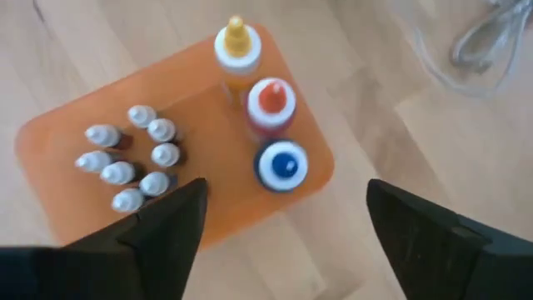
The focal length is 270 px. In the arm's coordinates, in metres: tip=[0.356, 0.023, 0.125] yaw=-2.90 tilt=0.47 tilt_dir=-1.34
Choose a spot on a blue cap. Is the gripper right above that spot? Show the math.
Blue cap: at (284, 165)
Going straight down, the gripper lands at: (284, 192)
Error right in the image ≈ -0.001 m
Error up in the image ≈ 0.015 m
Image right, in the arm's axes = (cos(yaw), sin(yaw)) = (cos(-2.90), sin(-2.90)) = (-0.971, -0.239)
Image up, in the arm's axes = (-sin(yaw), cos(yaw)) = (0.239, -0.971)
Move = error right × image right + error up × image up = -0.001 × (-0.971, -0.239) + 0.015 × (0.239, -0.971) = (0.005, -0.014) m
New position = tip + move = (0.356, 0.023) + (0.005, -0.014) = (0.361, 0.009) m
Length of the move = √(0.005² + (-0.014)²) = 0.015 m
Lined up (within 0.02 m)? 0.015 < 0.02, so yes
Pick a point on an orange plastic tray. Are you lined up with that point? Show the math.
Orange plastic tray: at (75, 121)
Going straight down, the gripper lands at: (284, 192)
Error right in the image ≈ -0.181 m
Error up in the image ≈ 0.058 m
Image right, in the arm's axes = (cos(yaw), sin(yaw)) = (cos(-2.90), sin(-2.90)) = (-0.971, -0.239)
Image up, in the arm's axes = (-sin(yaw), cos(yaw)) = (0.239, -0.971)
Move = error right × image right + error up × image up = -0.181 × (-0.971, -0.239) + 0.058 × (0.239, -0.971) = (0.190, -0.013) m
New position = tip + move = (0.356, 0.023) + (0.190, -0.013) = (0.546, 0.010) m
Length of the move = √(0.190² + (-0.013)²) = 0.190 m
Lined up (within 0.02 m)? 0.190 ≥ 0.02, so no
